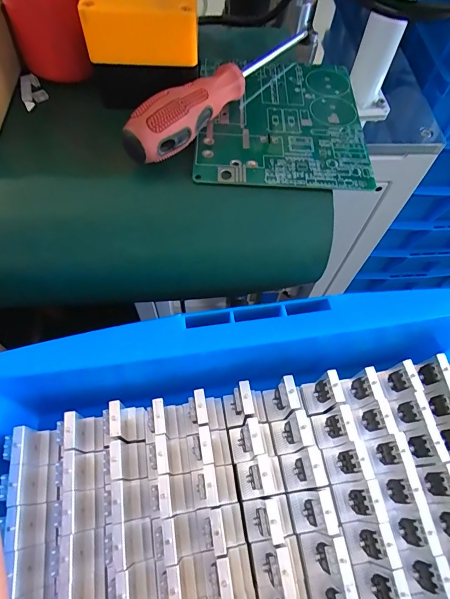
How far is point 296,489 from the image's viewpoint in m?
0.28

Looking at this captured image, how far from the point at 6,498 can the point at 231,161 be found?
268mm

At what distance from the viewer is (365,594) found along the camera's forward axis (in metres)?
0.26

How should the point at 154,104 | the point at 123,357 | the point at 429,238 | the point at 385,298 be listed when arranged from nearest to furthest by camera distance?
the point at 154,104 → the point at 123,357 → the point at 385,298 → the point at 429,238

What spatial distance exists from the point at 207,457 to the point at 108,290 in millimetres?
144

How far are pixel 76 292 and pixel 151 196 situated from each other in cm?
9.8

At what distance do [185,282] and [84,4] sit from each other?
18.8cm

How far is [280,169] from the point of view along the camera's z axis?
251 millimetres

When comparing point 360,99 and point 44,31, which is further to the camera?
point 360,99

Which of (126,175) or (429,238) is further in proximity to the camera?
(429,238)

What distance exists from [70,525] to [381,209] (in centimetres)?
51.6

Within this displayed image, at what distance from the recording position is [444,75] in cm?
56.1

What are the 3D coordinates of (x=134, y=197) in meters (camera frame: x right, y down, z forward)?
(-0.061, -0.070, 0.252)

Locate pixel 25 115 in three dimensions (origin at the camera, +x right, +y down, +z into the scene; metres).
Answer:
(-0.152, -0.141, 0.283)

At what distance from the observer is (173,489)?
0.27 meters

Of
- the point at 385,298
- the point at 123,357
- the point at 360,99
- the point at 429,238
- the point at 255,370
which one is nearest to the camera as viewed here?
the point at 123,357

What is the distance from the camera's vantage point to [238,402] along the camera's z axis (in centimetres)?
27.8

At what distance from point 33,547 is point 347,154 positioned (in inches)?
13.64

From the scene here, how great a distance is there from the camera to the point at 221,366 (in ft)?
0.96

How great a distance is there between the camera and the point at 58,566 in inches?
8.89

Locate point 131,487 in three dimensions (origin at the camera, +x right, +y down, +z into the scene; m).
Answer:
(-0.068, 0.137, 0.269)

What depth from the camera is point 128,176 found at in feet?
0.82

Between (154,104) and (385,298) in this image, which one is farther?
(385,298)
